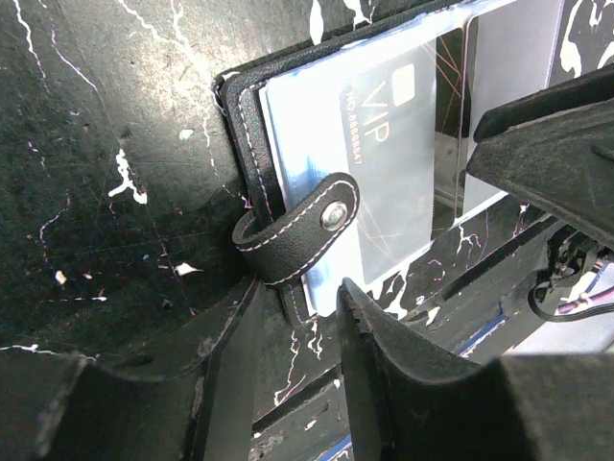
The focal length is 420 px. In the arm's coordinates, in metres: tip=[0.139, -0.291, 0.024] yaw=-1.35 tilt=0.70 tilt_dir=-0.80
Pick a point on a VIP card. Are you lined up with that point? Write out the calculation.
VIP card: pixel (366, 143)
Going straight down, the gripper lands at: (297, 283)
Error right in the image ~ 0.026 m
Error up in the image ~ 0.047 m
Image right, in the arm's axes = (cos(yaw), sin(yaw)) = (cos(-1.35), sin(-1.35)) = (0.219, -0.976)
Image up, in the arm's axes = (-sin(yaw), cos(yaw)) = (0.976, 0.219)
Move = error right * image right + error up * image up = 0.026 * (0.219, -0.976) + 0.047 * (0.976, 0.219) = (0.052, -0.015) m
Target = tip + move = (0.139, -0.291) + (0.052, -0.015) = (0.191, -0.306) m
Distance to move = sqrt(0.052**2 + (-0.015)**2) = 0.054 m
Lined up (within 0.02 m)? 0.054 >= 0.02, so no
